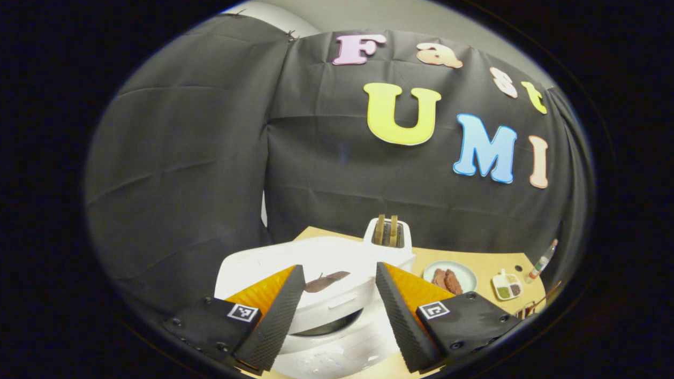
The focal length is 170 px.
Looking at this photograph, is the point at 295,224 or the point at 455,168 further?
the point at 295,224

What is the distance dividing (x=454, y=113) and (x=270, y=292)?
88.6 cm

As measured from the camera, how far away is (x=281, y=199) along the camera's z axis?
3.096 ft

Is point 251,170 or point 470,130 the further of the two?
point 251,170

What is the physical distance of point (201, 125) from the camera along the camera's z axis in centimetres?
53.6

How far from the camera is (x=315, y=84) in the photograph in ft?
2.552

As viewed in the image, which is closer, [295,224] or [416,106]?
[416,106]

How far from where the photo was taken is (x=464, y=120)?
55.3 centimetres

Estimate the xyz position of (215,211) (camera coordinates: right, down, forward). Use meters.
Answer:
(-0.616, 0.121, 0.702)

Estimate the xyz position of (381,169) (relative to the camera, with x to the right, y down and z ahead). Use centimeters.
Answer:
(20.0, -9.9, 73.7)

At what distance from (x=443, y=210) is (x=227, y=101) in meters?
1.205

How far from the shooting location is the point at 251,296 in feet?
0.269

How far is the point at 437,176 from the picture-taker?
0.663 metres

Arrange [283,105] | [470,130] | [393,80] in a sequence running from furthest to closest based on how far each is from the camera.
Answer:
[283,105] → [393,80] → [470,130]

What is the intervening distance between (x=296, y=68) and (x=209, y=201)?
1007mm

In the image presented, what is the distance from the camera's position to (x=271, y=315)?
0.209ft

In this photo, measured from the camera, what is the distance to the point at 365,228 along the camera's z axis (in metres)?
0.825

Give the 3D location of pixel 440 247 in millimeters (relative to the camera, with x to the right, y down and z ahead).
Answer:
(540, 339, 722)

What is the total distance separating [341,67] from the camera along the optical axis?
71.1 centimetres

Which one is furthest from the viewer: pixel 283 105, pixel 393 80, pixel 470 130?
pixel 283 105

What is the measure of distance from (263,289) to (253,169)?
0.929 metres

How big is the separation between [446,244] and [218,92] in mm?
1432

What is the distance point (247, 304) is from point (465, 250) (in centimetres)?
100.4
